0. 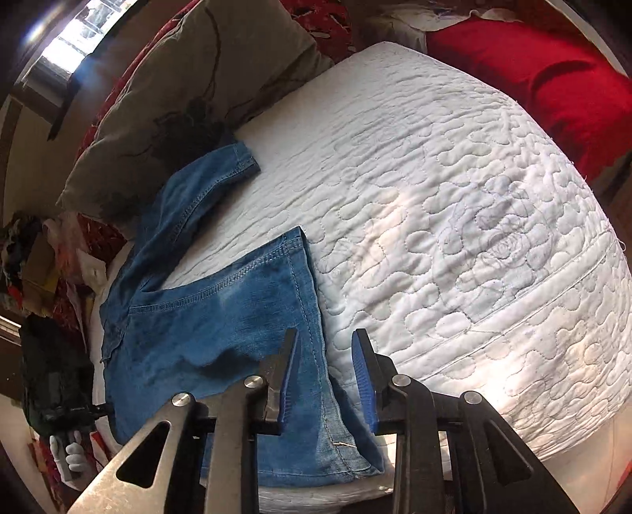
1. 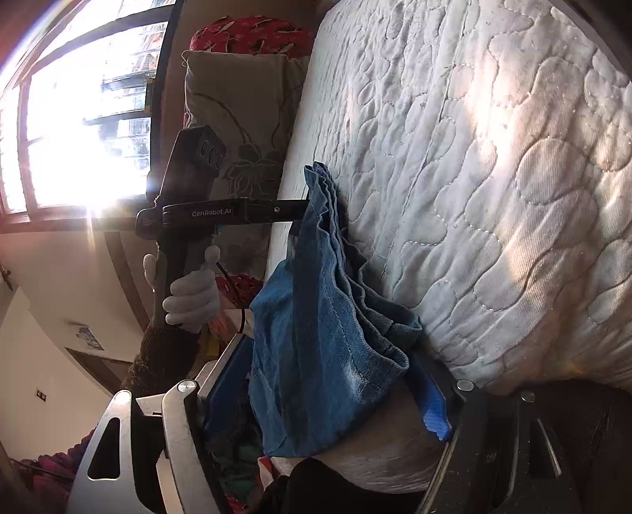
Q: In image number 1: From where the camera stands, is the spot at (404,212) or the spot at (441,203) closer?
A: spot at (441,203)
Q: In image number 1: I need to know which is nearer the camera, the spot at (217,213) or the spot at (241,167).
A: spot at (217,213)
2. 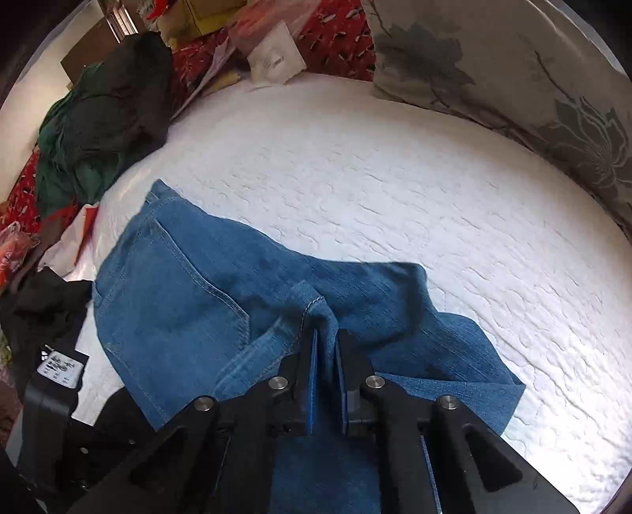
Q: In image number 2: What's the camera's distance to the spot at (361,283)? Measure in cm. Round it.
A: 15
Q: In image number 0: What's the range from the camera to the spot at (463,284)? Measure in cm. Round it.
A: 14
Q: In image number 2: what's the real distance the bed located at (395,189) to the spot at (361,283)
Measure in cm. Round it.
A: 11
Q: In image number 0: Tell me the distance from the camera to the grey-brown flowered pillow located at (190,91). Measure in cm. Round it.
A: 28
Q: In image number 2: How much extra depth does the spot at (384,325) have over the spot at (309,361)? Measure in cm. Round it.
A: 4
